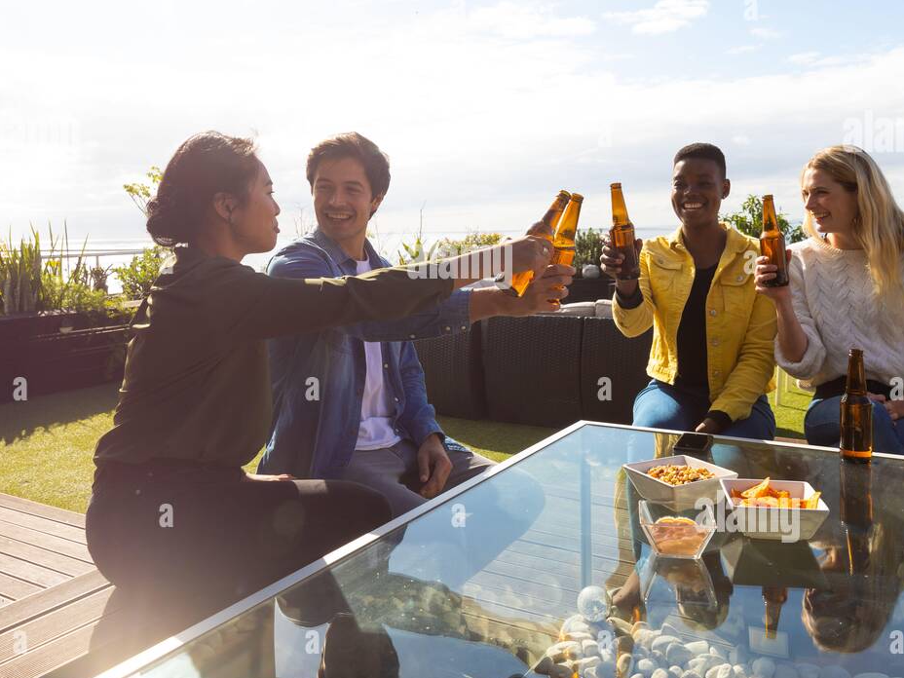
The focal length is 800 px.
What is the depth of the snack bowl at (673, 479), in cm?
192.5
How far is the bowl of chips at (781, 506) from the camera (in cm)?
172.8
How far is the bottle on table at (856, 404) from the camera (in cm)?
227.3
